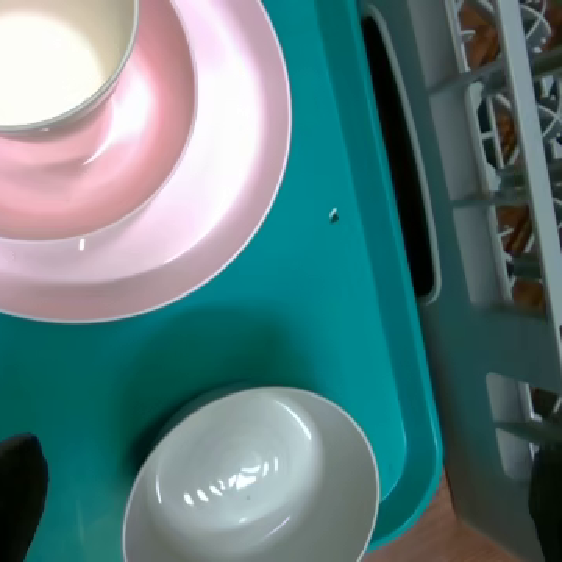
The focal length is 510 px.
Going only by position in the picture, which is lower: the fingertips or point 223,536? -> point 223,536
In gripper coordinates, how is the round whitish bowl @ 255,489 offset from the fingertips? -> 1.9 centimeters left / 14.9 centimeters down / 12.7 centimeters forward
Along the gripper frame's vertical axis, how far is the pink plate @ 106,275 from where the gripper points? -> 2.8 centimeters down
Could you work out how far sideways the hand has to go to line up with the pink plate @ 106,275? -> 8.5 centimeters left
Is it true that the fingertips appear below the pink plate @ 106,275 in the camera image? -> yes
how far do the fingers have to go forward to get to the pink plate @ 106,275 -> 14.2 centimeters
